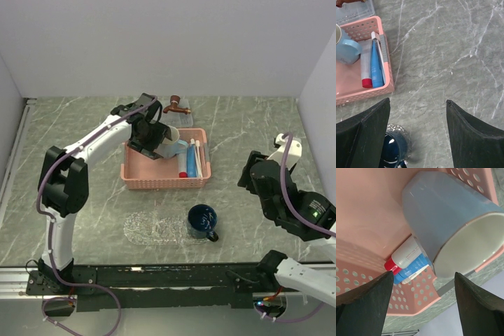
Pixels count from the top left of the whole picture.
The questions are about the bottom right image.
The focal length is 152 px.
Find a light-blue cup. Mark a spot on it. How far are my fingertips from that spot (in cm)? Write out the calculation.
Where the fingertips would meet: pixel (422, 270), depth ≈ 14.9 cm
Light-blue cup: pixel (448, 220), depth ≈ 11.6 cm
Ahead = object depth - fingertip depth = 11.6 - 14.9 = -3.3 cm
Right of the fingertips ≈ 2.2 cm
Down from the fingertips ≈ -4.2 cm
Straight-line distance = √(ahead² + right² + down²) = √((-3.3)² + 2.2² + (-4.2)²) = 5.8 cm
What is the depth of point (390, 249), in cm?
24.6
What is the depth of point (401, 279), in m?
0.28
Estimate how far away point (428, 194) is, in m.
0.14
